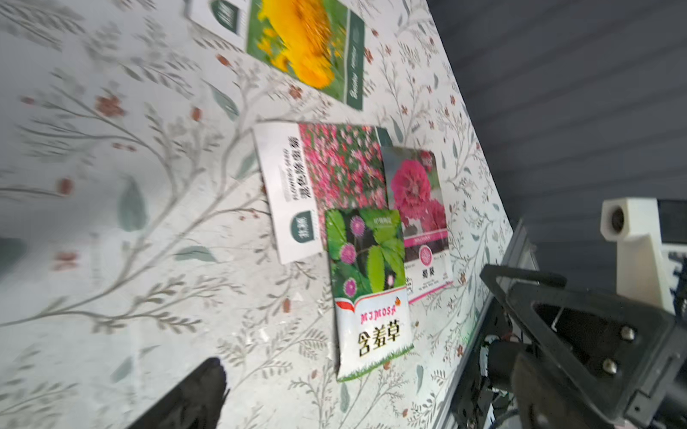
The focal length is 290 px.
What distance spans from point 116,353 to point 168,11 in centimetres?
21.2

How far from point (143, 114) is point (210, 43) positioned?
0.076 metres

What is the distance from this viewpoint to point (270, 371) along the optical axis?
0.737 feet

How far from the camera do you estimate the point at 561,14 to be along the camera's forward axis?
40.8 centimetres

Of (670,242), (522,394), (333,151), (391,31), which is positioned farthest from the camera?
(391,31)

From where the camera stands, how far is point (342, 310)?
0.876 ft

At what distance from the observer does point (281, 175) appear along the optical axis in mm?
249

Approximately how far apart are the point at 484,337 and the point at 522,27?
1.528 ft

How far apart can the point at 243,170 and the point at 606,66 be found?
53.2 centimetres

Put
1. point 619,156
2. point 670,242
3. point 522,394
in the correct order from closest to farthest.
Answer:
point 522,394, point 670,242, point 619,156

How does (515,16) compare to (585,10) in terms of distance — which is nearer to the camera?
(585,10)

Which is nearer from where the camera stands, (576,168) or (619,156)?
(619,156)

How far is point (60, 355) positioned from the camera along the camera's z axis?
0.524 feet

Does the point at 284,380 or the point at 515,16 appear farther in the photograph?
the point at 515,16

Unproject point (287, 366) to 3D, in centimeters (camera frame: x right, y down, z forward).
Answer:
(-4.3, 11.1, 23.3)

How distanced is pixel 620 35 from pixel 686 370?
0.440 meters

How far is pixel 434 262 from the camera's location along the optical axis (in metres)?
0.375

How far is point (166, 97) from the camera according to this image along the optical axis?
205 mm

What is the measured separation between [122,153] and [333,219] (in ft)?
0.529

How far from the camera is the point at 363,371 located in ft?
0.902

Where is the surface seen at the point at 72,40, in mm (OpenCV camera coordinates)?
(-157, -95, 178)

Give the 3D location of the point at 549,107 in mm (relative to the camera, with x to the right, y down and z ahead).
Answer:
(359, -174, 471)

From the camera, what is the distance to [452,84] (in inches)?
18.74
